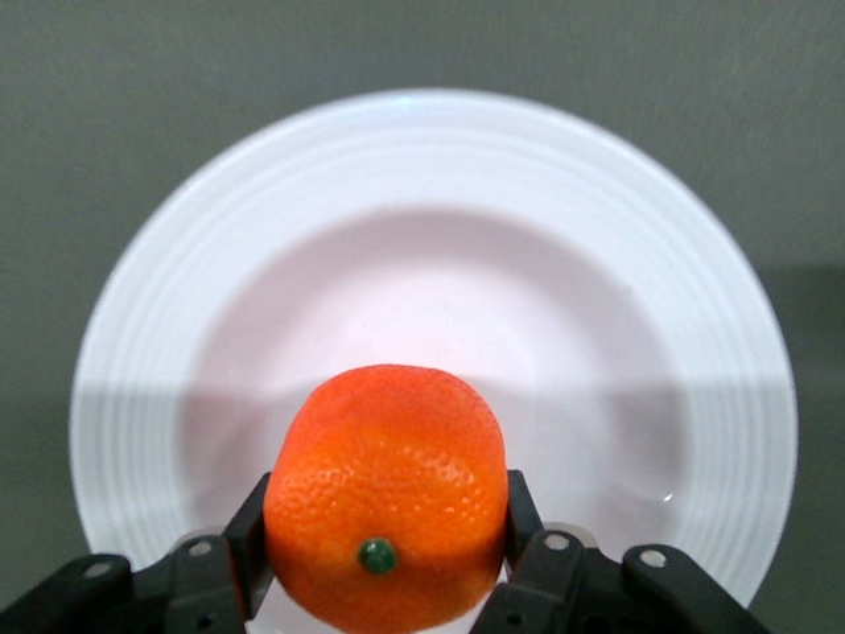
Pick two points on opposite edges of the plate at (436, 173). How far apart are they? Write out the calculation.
Actual span ≈ 21.2 cm
Opposite edges: (93, 315), (787, 359)
Span in the image = √((787 - 93)² + (359 - 315)²) = 695 px
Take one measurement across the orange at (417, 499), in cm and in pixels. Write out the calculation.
Actual span ≈ 6.1 cm
Opposite edges: (264, 499), (507, 499)
Span in the image = 507 - 264 = 243 px
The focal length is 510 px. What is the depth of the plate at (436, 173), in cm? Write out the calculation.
Distance from the camera = focal length × actual span / span in the image = 510 × 21.2 / 695 = 15.6 cm
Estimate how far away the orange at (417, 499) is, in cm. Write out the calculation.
Distance from the camera = focal length × actual span / span in the image = 510 × 6.1 / 243 = 12.8 cm
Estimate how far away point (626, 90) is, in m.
0.17
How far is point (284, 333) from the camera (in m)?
0.17
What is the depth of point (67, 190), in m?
0.17
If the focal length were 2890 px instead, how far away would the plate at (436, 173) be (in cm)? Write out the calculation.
Distance from the camera = focal length × actual span / span in the image = 2890 × 21.2 / 695 = 88.2 cm
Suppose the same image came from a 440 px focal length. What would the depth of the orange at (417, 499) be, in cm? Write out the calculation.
Distance from the camera = focal length × actual span / span in the image = 440 × 6.1 / 243 = 11.0 cm
